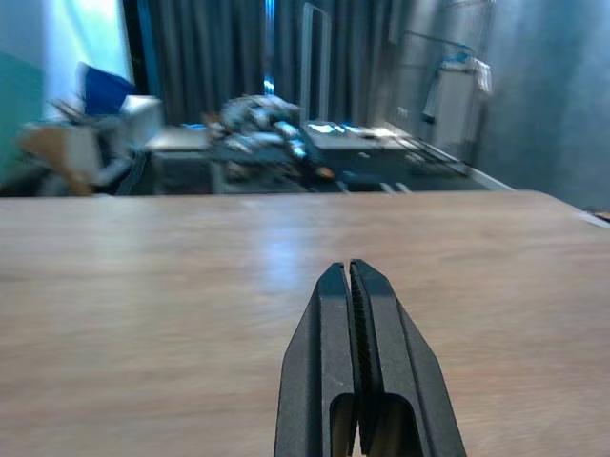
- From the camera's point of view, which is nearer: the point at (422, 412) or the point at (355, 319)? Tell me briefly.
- Closer: the point at (422, 412)
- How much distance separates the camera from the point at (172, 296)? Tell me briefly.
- Depth: 0.366 metres.
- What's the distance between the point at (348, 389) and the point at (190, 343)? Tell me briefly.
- Around 0.269 metres.
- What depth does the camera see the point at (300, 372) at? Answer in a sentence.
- Its depth is about 0.072 metres.
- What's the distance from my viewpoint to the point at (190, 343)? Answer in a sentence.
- Its depth is about 0.308 metres.
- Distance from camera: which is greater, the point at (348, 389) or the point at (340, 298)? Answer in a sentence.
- The point at (340, 298) lies farther out.
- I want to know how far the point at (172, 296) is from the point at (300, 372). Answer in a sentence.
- They're about 0.323 metres apart.
